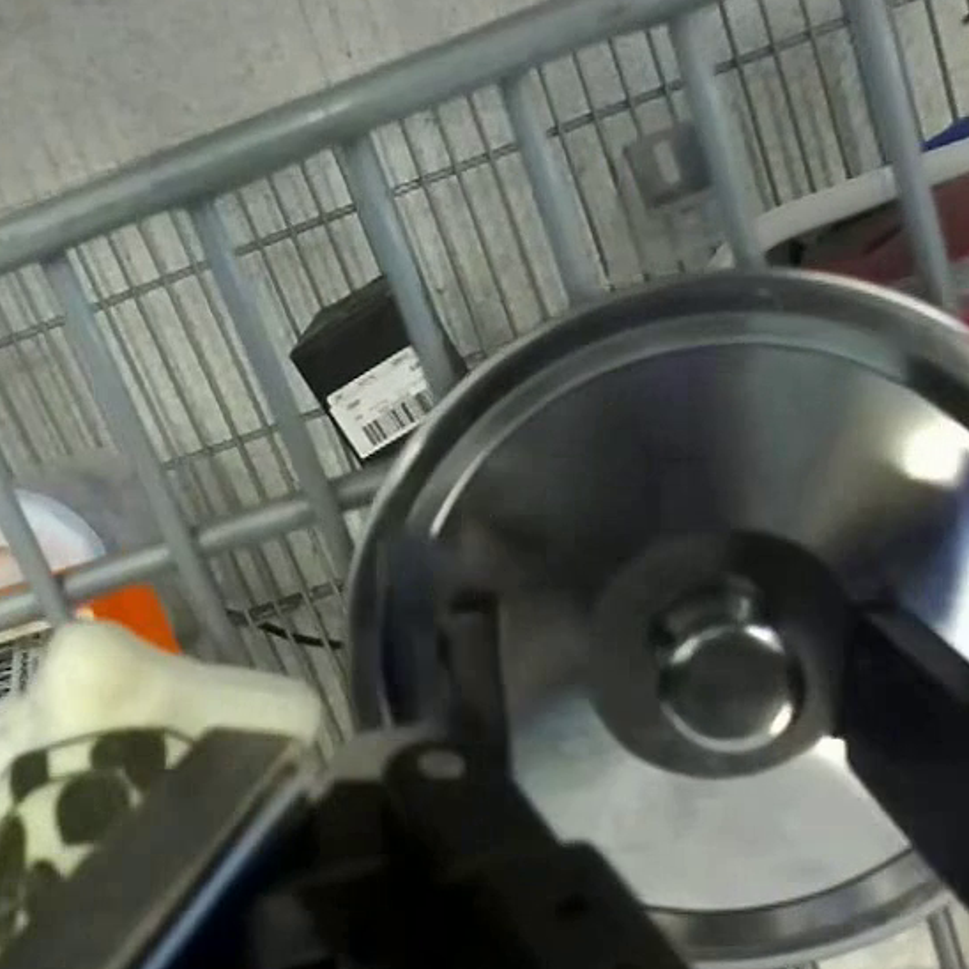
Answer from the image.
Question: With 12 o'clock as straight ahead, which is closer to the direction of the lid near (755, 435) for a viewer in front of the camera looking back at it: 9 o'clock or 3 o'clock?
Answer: 9 o'clock

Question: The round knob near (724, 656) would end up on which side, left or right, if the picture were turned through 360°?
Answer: right

